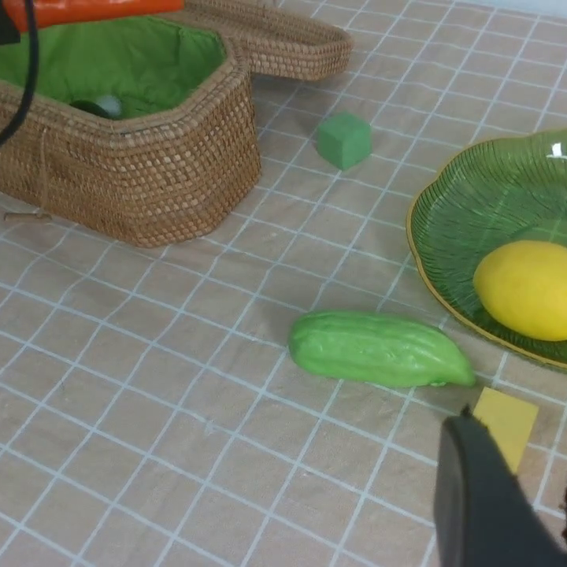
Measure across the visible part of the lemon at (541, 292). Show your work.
True size ≈ 6.9 cm
Edge pixels: (541, 241), (541, 339)
Apparent size = 339 − 241 = 98 px
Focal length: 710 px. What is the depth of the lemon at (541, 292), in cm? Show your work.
Distance from the camera = focal length × true size ÷ apparent size = 710 × 6.9 ÷ 98 = 50.0 cm
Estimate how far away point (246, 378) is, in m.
0.532
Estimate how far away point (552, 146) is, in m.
0.610
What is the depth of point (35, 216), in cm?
67.1
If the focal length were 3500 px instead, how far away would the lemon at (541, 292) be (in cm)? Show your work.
Distance from the camera = focal length × true size ÷ apparent size = 3500 × 6.9 ÷ 98 = 246.4 cm
